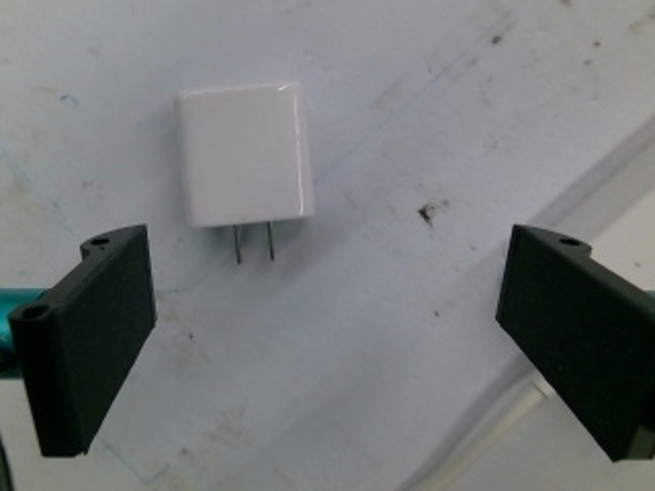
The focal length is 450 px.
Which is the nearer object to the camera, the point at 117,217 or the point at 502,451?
the point at 117,217

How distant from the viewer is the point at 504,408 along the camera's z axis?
0.630 feet

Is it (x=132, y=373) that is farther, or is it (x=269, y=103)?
(x=132, y=373)

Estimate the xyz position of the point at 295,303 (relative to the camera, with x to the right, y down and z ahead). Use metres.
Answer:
(-0.014, 0.024, 0.186)

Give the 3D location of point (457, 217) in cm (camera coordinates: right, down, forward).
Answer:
(5.4, -1.1, 19.1)

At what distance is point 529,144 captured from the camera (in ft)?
0.631

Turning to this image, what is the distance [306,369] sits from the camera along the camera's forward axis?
0.189 m

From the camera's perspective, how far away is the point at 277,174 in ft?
0.505

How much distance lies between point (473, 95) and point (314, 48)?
6.8cm

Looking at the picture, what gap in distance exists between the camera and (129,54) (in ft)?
0.559

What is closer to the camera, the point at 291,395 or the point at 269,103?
the point at 269,103

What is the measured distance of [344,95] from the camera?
182 mm

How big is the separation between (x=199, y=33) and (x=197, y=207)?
0.246 feet

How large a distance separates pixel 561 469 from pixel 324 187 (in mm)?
163

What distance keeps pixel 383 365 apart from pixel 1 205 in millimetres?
172

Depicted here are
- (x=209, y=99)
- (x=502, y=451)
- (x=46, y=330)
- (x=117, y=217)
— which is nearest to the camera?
(x=46, y=330)

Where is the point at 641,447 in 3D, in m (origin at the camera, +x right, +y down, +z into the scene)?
(0.050, 0.032, 0.075)

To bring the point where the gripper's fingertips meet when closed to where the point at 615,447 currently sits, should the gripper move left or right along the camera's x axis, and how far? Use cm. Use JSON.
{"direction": "right", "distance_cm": 4.9}

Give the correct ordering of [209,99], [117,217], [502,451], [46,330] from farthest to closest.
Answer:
[502,451], [117,217], [209,99], [46,330]

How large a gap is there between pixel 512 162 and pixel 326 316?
0.101 metres

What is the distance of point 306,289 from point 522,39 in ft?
0.445

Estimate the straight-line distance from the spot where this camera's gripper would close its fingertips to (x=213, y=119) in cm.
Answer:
7.3

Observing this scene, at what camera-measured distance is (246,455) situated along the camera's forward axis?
189 mm

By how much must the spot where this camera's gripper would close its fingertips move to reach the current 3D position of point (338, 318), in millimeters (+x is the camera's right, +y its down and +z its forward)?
(5, 23, 75)

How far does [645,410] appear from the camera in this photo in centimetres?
7.3

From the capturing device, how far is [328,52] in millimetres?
180

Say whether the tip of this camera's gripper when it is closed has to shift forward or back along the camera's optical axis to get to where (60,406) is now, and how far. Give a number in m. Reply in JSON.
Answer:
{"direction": "back", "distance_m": 0.046}
